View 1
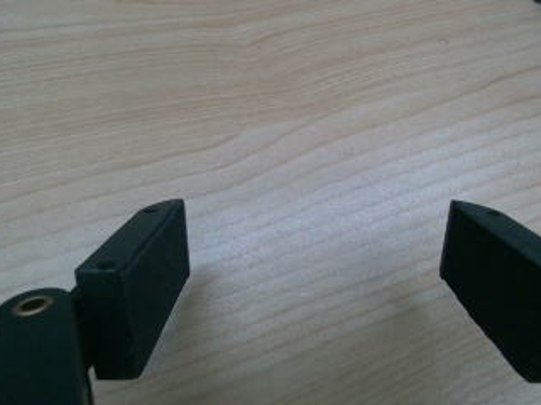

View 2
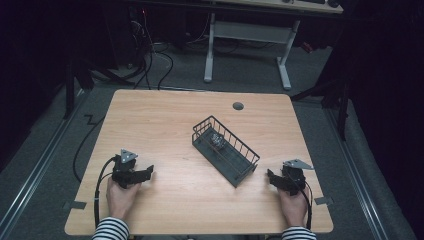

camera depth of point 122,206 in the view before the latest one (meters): 0.124
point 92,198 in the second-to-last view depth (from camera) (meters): 0.125
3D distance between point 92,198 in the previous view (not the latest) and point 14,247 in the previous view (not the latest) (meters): 0.027
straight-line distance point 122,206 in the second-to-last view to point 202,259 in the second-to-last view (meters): 0.033
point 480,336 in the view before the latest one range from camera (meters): 0.106
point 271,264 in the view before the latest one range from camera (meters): 0.115
